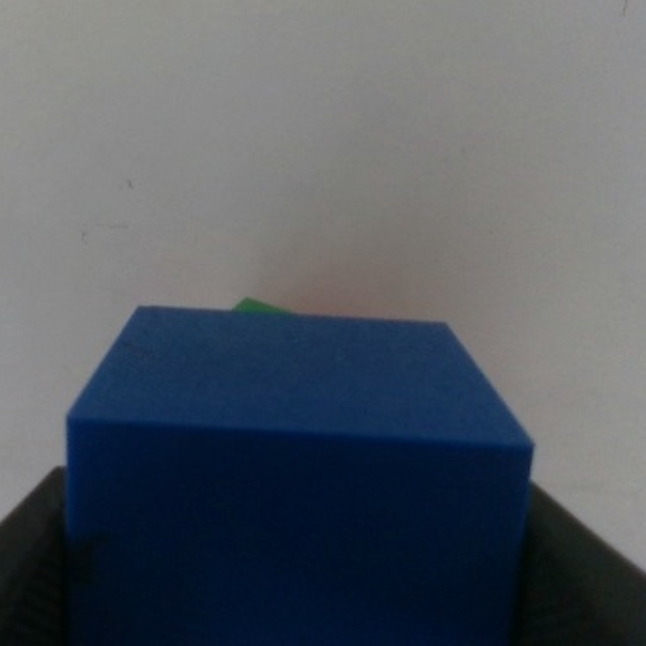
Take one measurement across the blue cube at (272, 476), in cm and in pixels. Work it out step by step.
Real size ≈ 5.3 cm
Edge pixels: (67, 476), (529, 476)
Size in pixels = 529 - 67 = 462 px
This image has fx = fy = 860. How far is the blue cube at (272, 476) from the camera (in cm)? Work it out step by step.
Distance = focal length * real size / size in pixels = 860 * 5.3 / 462 = 9.9 cm
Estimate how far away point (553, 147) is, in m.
0.236
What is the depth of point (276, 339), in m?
0.145
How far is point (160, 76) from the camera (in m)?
0.240
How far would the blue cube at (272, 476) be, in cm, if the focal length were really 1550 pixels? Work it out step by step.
Distance = focal length * real size / size in pixels = 1550 * 5.3 / 462 = 17.8 cm
